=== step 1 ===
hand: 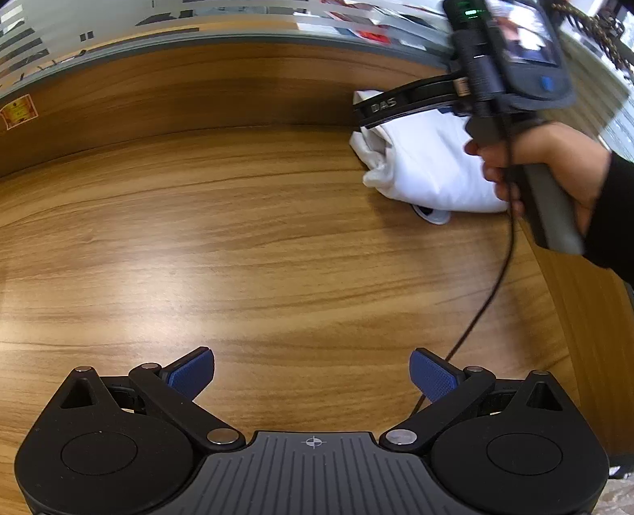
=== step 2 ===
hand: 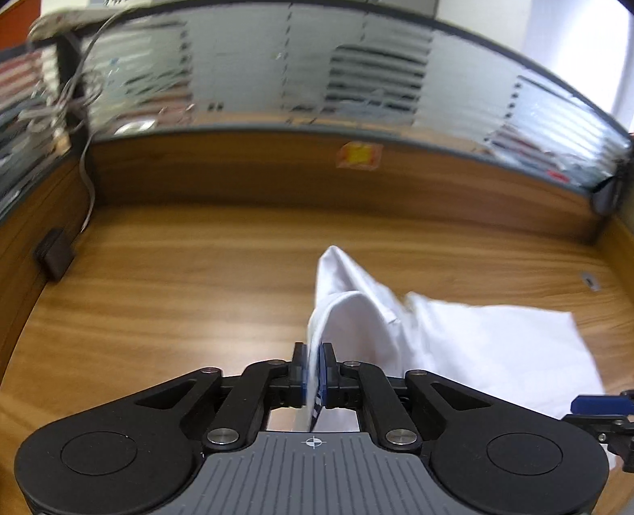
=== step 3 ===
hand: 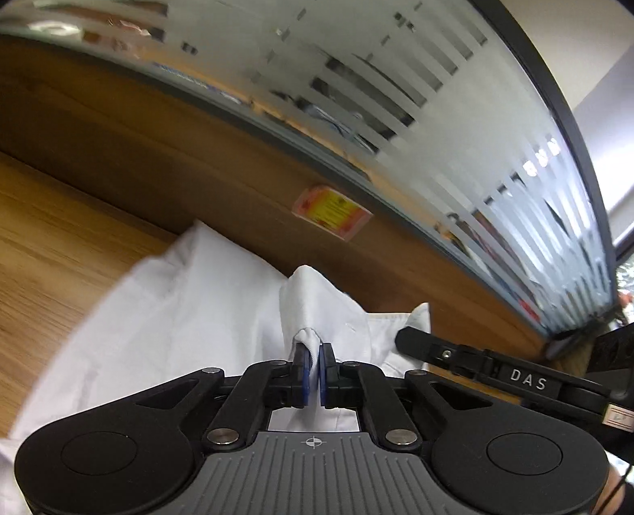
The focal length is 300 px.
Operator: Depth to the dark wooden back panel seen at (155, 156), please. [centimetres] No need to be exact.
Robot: 20 centimetres
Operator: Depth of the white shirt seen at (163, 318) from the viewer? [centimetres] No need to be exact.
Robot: 18 centimetres
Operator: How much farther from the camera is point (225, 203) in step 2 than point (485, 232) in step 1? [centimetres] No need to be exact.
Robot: 8 centimetres
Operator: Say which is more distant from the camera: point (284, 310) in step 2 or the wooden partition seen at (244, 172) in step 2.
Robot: the wooden partition seen at (244, 172) in step 2
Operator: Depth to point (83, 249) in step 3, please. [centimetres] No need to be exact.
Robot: 18 centimetres
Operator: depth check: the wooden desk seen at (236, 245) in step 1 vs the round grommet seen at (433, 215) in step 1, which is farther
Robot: the round grommet
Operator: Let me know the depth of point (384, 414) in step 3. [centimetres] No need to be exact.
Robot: 7 centimetres
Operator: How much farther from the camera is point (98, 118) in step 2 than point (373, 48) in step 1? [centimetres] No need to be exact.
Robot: 5 centimetres
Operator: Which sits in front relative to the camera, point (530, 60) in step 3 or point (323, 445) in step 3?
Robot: point (323, 445) in step 3
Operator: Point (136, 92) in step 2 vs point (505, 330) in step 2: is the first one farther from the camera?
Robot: yes
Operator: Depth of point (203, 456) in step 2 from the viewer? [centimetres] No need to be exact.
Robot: 5 centimetres
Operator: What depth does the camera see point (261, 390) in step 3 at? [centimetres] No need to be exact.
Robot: 8 centimetres
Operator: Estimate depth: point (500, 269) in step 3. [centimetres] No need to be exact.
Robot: 32 centimetres
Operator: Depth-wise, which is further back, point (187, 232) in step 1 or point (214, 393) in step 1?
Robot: point (187, 232) in step 1
